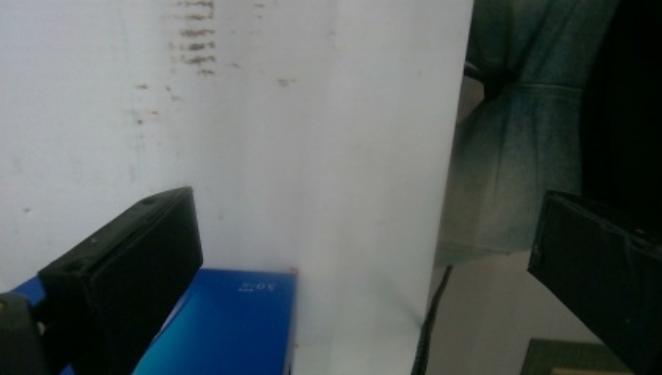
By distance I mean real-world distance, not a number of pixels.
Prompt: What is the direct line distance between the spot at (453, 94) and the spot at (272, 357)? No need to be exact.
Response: 27 cm

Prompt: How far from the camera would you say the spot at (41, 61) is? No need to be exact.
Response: 29 cm

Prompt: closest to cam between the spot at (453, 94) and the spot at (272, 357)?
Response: the spot at (272, 357)

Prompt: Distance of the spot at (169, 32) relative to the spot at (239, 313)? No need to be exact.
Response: 25 cm

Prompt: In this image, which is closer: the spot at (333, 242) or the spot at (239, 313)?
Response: the spot at (239, 313)

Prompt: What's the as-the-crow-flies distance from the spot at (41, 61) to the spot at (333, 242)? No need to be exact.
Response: 31 cm

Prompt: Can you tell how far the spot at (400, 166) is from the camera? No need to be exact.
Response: 32 cm

